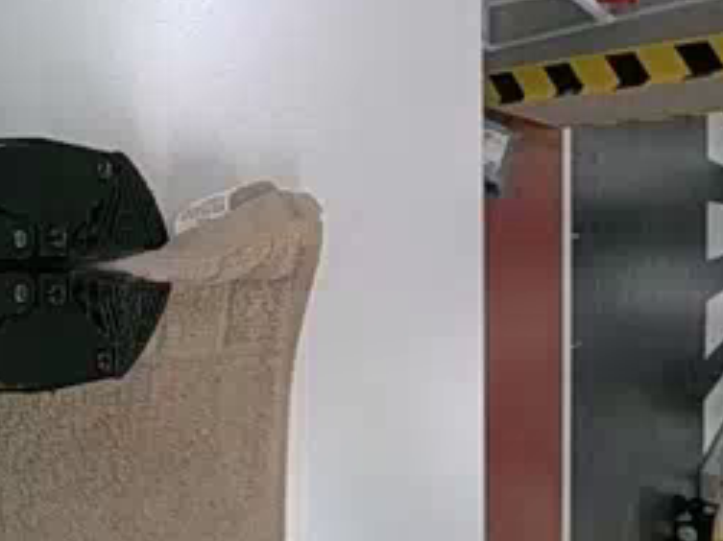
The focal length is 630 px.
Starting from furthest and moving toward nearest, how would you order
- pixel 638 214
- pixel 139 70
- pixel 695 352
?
pixel 695 352, pixel 638 214, pixel 139 70

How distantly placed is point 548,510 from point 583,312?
955mm

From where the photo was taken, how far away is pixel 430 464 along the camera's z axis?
0.377 meters

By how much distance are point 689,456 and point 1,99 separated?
6167 millimetres

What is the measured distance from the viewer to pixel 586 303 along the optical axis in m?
3.118

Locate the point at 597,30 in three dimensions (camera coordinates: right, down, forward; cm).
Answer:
(68.5, -69.8, 178.0)

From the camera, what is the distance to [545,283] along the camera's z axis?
2690 mm

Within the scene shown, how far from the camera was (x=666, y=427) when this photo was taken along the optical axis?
4.598 meters

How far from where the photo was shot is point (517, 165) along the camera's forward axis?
2413mm

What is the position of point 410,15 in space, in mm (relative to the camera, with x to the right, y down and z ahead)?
(27, -142, 346)

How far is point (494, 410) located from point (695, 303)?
3.858 metres

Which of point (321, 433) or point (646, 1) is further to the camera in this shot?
point (646, 1)

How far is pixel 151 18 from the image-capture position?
22.6 centimetres

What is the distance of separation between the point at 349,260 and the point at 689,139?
5.589 m

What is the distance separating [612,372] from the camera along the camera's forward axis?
11.453ft

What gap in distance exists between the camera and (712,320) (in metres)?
6.037

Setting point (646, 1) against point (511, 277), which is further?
point (511, 277)

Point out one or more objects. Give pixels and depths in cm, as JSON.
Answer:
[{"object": "small white tag", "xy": [200, 211], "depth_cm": 24.4}]
